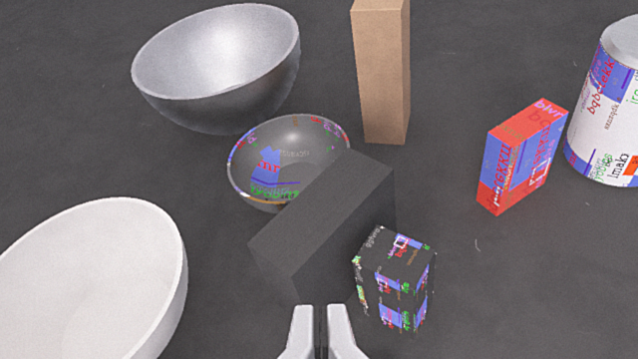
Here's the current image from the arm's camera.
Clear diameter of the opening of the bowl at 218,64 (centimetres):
16.4 cm
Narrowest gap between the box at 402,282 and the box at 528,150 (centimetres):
9.2 cm
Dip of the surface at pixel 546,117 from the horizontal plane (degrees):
1 degree
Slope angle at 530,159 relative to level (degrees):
90 degrees
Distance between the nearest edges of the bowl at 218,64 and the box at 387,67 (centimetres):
7.0 cm
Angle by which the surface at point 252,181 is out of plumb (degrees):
45 degrees
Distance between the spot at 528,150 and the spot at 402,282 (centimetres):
14.0 cm
